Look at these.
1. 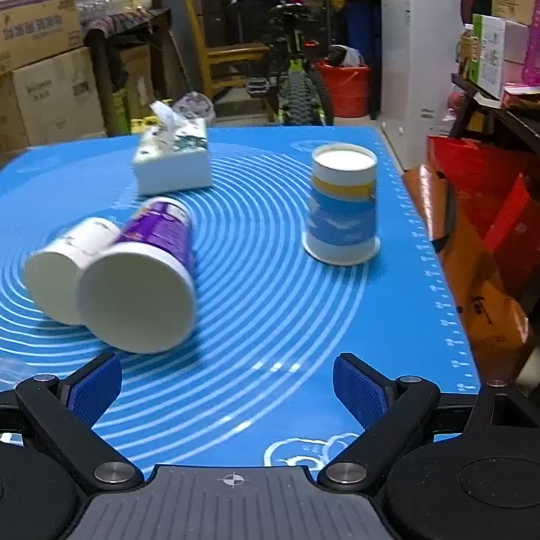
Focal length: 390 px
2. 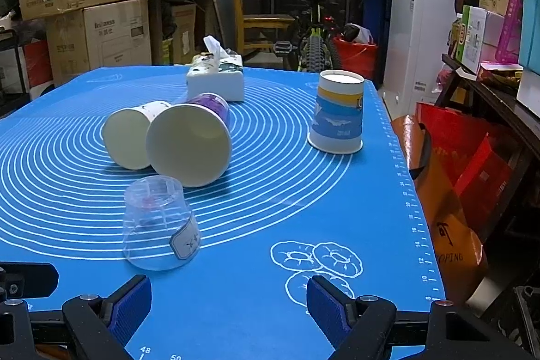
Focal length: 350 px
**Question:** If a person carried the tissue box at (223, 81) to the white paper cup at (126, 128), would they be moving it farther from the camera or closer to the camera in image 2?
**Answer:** closer

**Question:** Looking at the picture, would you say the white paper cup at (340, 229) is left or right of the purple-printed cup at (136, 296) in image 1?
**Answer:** right

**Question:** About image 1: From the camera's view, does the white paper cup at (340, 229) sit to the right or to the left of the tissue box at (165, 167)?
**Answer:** right

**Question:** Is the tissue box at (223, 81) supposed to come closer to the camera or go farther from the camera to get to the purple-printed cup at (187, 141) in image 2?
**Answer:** closer

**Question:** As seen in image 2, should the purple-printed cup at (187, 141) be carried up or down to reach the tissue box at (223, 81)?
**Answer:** up

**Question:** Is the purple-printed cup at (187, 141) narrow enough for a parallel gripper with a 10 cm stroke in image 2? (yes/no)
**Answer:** yes

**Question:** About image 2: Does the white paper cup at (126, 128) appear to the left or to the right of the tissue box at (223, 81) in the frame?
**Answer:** left

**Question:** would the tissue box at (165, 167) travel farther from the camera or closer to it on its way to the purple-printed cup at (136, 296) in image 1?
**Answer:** closer

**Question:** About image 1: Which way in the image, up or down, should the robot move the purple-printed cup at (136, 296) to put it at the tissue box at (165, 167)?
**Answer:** up

